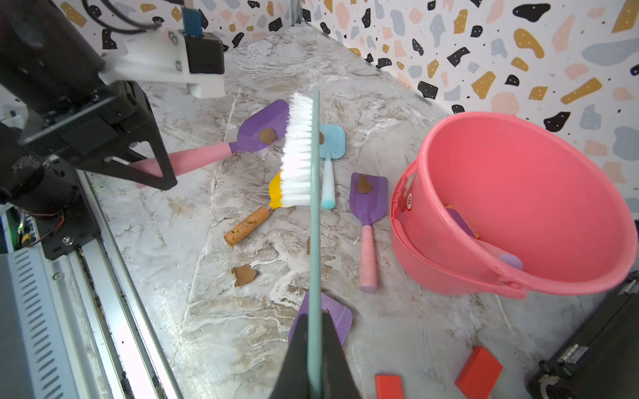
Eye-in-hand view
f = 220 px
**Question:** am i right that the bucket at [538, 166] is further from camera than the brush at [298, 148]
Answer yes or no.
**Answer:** yes

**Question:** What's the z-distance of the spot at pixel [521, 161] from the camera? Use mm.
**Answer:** about 303 millimetres

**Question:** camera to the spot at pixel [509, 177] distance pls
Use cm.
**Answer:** about 32.1 centimetres

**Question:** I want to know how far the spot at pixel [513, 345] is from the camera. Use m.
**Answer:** about 0.320 metres

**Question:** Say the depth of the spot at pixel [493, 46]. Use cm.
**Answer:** about 45.7 centimetres

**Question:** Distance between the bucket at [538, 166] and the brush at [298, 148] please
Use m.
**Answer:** about 0.346 metres

